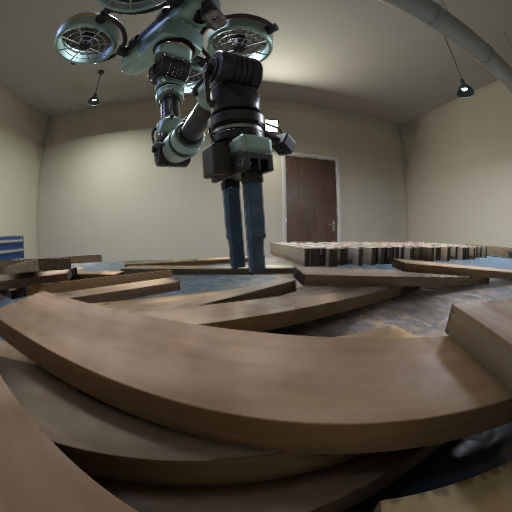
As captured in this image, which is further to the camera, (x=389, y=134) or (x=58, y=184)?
(x=389, y=134)

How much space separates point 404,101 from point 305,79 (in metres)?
1.561

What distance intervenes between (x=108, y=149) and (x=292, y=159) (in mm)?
2626

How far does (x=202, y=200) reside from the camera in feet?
10.339

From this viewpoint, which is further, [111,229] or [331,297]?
[111,229]

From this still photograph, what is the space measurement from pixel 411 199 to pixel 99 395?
4.551 m

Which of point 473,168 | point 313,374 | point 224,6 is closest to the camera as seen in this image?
point 313,374

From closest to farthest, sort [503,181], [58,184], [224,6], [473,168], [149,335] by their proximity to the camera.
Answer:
1. [149,335]
2. [224,6]
3. [503,181]
4. [473,168]
5. [58,184]

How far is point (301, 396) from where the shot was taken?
0.068 meters

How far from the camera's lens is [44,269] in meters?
0.239

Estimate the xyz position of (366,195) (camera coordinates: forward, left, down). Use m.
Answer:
(3.538, -1.719, -0.941)

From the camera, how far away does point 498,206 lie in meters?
1.943

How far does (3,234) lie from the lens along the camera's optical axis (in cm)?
199.0

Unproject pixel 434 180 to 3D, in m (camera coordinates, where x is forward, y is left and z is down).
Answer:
(3.012, -2.734, -1.157)

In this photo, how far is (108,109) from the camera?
109.19 inches

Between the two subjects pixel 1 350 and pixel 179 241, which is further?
pixel 179 241

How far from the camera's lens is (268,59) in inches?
86.40

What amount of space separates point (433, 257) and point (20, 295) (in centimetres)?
118.6

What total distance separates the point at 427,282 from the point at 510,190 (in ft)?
10.215

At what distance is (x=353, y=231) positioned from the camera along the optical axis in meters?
3.548

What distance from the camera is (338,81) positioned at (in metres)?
2.543

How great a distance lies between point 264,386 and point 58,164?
4201 millimetres

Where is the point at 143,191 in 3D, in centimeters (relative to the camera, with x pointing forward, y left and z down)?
(300.6, 149.5, -85.7)
